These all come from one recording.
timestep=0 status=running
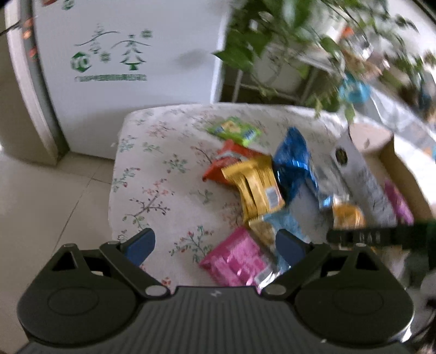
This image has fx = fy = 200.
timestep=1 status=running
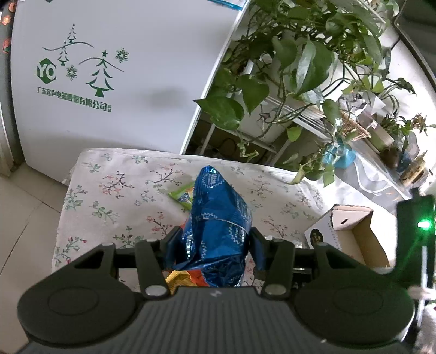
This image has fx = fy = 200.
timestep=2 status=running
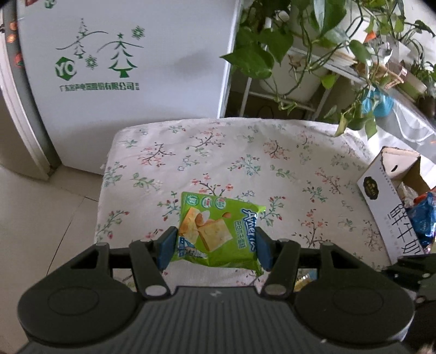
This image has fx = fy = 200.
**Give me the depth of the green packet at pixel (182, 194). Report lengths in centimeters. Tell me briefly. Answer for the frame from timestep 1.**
Looks like 31.4cm.

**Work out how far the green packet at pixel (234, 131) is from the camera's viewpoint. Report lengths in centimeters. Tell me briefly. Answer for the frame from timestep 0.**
Roughly 36.0cm.

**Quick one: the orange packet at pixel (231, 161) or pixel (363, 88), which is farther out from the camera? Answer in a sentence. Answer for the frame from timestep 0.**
Pixel (363, 88) is the more distant one.

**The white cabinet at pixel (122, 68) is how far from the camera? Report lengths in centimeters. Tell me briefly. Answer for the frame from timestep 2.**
Close to 29.4cm.

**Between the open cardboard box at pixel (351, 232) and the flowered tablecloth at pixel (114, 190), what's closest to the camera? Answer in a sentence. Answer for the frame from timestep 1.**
That's the flowered tablecloth.

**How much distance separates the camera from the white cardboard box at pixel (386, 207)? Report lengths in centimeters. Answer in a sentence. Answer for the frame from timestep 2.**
The white cardboard box at pixel (386, 207) sits about 22.4cm away.

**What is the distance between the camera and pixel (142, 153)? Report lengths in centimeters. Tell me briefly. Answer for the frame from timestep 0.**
Roughly 31.3cm from the viewpoint.

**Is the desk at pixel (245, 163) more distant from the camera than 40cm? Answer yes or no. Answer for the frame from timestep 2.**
No

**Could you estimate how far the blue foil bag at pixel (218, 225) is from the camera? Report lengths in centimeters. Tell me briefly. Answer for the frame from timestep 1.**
12.1cm from the camera.

